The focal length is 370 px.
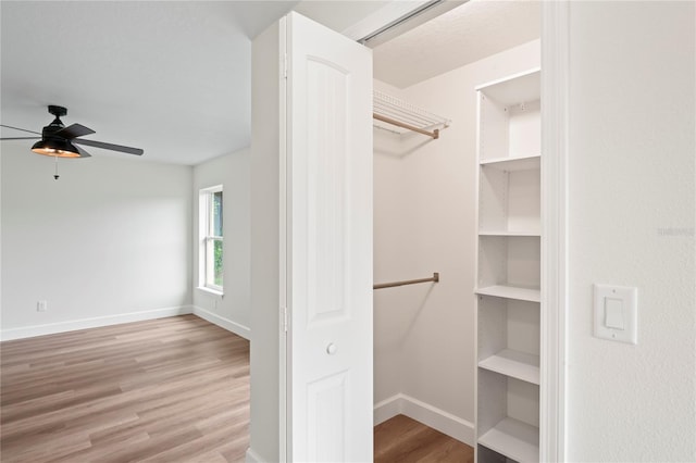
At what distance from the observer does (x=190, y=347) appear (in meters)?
4.43

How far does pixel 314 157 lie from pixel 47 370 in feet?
13.4

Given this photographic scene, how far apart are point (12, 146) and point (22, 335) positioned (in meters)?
2.43

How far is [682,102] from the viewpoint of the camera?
0.71m

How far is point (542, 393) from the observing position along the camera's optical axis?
0.89 meters

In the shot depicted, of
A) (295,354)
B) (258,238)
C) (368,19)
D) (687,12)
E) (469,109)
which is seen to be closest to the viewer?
(687,12)

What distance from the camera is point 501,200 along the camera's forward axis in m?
2.09

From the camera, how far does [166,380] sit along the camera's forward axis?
3.43m

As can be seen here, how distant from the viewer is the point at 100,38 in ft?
6.82

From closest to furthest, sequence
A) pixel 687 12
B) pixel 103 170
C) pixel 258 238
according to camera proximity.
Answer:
1. pixel 687 12
2. pixel 258 238
3. pixel 103 170

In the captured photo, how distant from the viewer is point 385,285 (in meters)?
2.16

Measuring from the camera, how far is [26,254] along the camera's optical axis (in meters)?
4.80

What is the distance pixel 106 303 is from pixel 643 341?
6277 mm

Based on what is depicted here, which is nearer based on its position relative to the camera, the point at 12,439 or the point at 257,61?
the point at 257,61

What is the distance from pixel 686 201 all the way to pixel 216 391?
339 centimetres

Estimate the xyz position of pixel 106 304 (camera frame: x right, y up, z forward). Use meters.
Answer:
(-3.54, -1.08, 5.39)

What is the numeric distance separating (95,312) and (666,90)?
21.1 ft

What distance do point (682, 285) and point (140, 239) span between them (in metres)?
6.34

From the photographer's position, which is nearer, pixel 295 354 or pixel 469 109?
pixel 295 354

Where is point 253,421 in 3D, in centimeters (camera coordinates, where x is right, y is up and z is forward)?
(-51, -102, 198)

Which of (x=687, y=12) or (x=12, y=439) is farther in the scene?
(x=12, y=439)

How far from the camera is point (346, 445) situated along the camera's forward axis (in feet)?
4.68

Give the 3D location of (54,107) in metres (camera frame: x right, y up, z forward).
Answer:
(-2.56, 1.09, 3.21)
